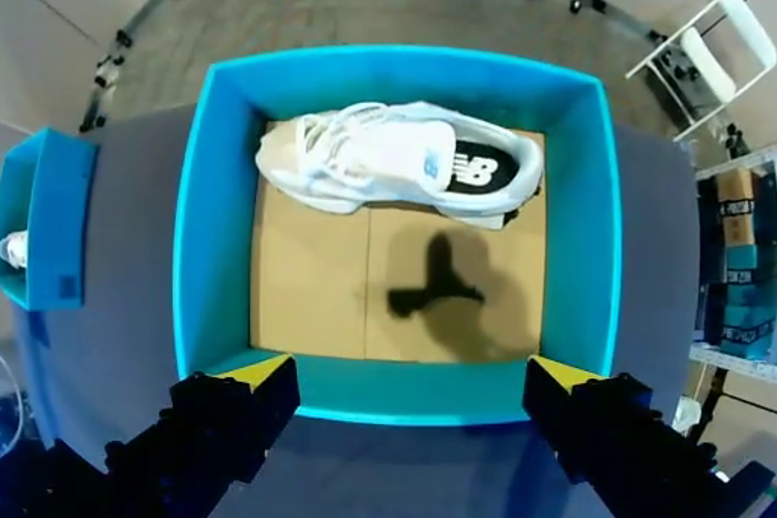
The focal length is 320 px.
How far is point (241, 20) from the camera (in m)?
1.183
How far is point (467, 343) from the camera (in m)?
0.351
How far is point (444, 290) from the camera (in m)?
0.354
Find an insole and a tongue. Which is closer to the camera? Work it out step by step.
Insole: at (486, 168), depth ≈ 31.5 cm
Tongue: at (412, 152), depth ≈ 26.9 cm
Depths: 26.9 < 31.5
Closer: tongue
